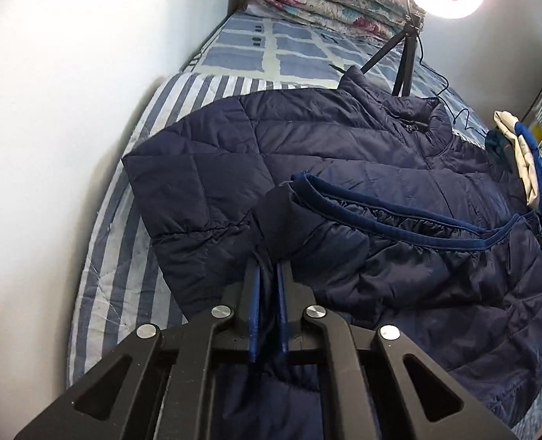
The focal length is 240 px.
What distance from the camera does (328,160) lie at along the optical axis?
0.206 m

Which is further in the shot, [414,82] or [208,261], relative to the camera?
[414,82]

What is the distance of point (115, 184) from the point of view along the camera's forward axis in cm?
17.8

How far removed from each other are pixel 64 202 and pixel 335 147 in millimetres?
246

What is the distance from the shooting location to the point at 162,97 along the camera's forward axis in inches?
9.66

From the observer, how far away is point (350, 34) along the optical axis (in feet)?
2.221

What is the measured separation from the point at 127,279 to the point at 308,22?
93.6 centimetres

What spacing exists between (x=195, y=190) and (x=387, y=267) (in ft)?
0.458

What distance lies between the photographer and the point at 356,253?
0.425 ft

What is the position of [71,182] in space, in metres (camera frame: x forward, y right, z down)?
(0.133, -0.153, -0.026)

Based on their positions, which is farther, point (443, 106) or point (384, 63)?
point (384, 63)

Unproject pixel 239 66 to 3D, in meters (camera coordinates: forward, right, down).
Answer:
(0.355, -0.055, -0.271)

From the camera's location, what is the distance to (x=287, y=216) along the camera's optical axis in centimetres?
11.8

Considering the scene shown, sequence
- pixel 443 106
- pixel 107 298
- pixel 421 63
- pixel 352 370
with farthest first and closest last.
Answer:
pixel 421 63 > pixel 443 106 > pixel 107 298 > pixel 352 370

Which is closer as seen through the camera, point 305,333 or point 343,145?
point 305,333

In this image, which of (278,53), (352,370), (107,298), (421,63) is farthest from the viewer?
(421,63)

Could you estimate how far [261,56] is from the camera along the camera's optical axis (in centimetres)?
39.5

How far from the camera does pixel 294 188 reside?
123mm

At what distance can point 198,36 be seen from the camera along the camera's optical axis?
1.236ft

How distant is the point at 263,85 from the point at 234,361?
33.5 cm

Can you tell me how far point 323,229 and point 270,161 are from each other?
0.304 feet

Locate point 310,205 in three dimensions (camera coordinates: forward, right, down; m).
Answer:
(0.121, 0.021, -0.007)
